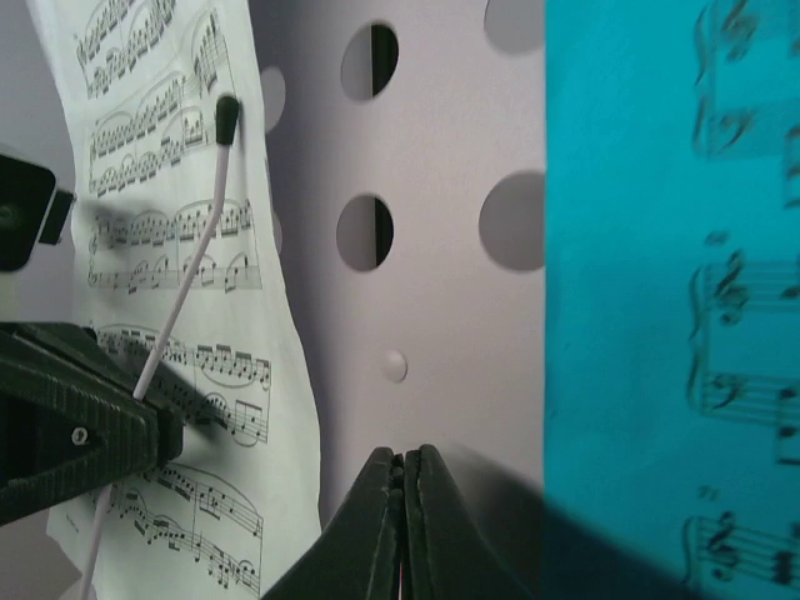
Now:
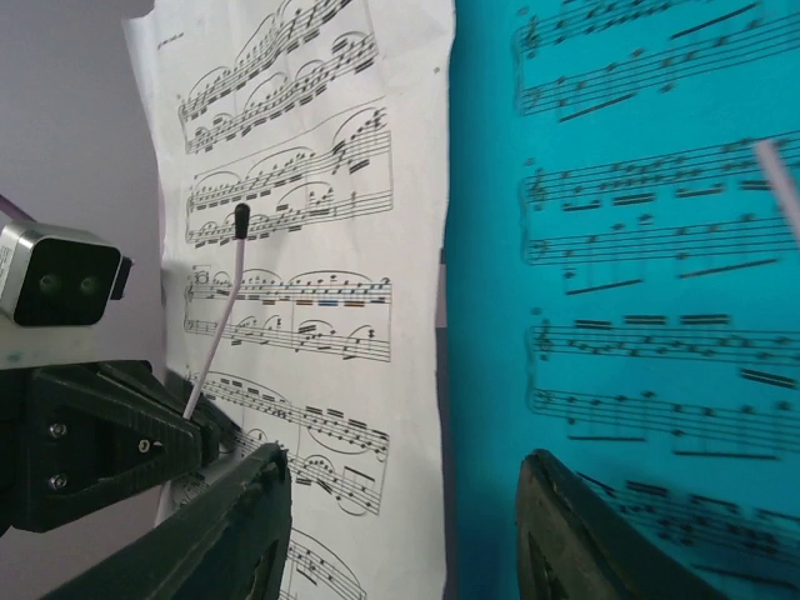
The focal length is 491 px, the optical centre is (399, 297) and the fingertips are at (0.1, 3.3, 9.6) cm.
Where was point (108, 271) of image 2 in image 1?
[38, 203]
